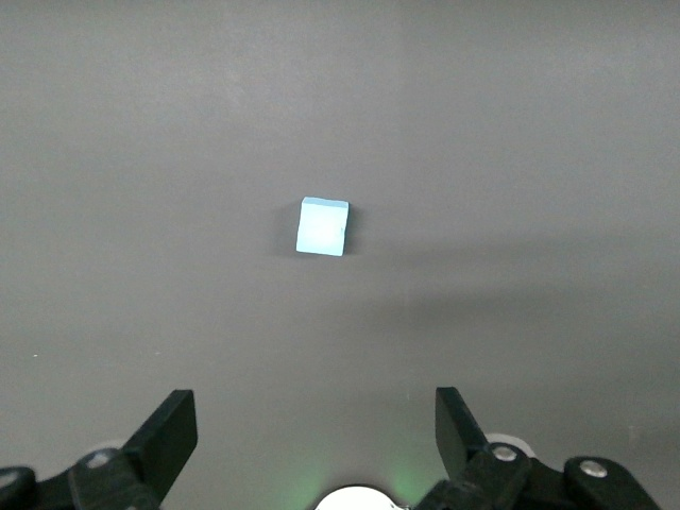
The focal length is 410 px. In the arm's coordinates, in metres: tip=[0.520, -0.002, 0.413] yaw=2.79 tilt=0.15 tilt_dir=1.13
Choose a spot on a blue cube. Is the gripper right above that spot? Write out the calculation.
Blue cube: at (322, 226)
Going straight down, the gripper lands at: (338, 239)
Error right in the image ≈ -0.019 m
Error up in the image ≈ 0.017 m
Image right, in the arm's axes = (cos(yaw), sin(yaw)) = (cos(2.79), sin(2.79)) = (-0.939, 0.344)
Image up, in the arm's axes = (-sin(yaw), cos(yaw)) = (-0.344, -0.939)
Move = error right * image right + error up * image up = -0.019 * (-0.939, 0.344) + 0.017 * (-0.344, -0.939) = (0.012, -0.022) m
Target = tip + move = (0.520, -0.002) + (0.012, -0.022) = (0.532, -0.024) m
Distance to move = sqrt(0.012^2 + (-0.022)^2) = 0.025 m
Lined up (within 0.02 m)? 0.025 >= 0.02, so no
